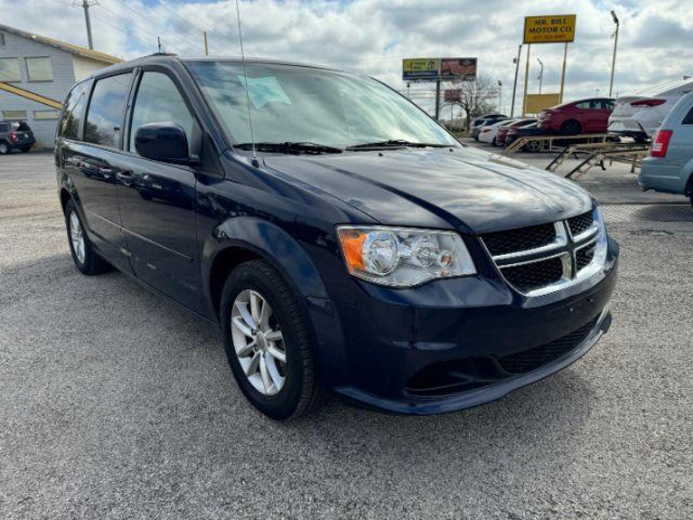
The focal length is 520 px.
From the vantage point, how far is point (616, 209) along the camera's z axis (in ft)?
26.2

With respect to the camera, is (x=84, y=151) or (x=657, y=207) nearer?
(x=84, y=151)

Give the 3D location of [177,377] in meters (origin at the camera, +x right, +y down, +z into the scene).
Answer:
(-0.96, 0.67, 2.93)

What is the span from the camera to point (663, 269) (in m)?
4.75

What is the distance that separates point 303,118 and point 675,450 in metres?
2.44

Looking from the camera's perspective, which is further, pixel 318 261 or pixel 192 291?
pixel 192 291

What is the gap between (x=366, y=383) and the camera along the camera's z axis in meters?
2.02

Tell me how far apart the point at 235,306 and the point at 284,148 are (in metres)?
0.84

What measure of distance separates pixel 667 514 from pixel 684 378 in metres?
1.17

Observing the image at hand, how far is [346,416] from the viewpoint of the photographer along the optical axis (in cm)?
252

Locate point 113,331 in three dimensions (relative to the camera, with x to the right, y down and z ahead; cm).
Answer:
(-161, 50, 357)

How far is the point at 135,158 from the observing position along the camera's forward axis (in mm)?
3285

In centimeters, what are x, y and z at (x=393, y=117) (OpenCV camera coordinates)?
(32, -96, 348)

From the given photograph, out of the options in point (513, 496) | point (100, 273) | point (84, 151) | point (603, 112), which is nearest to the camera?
point (513, 496)

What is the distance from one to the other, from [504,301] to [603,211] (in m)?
6.73

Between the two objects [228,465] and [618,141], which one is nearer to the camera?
[228,465]

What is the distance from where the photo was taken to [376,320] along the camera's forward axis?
6.24 ft

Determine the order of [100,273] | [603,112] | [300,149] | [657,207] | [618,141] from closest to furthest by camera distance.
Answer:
1. [300,149]
2. [100,273]
3. [657,207]
4. [618,141]
5. [603,112]

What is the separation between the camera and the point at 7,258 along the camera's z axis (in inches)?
221

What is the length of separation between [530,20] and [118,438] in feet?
157

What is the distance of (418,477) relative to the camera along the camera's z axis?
2.08 meters

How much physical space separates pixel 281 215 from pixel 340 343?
597 mm

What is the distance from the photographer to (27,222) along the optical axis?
773cm
